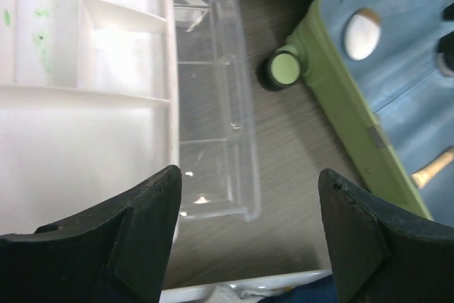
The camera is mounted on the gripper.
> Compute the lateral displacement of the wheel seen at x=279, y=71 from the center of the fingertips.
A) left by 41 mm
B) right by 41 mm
B
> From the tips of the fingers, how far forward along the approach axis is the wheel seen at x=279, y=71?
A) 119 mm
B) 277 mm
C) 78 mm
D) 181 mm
B
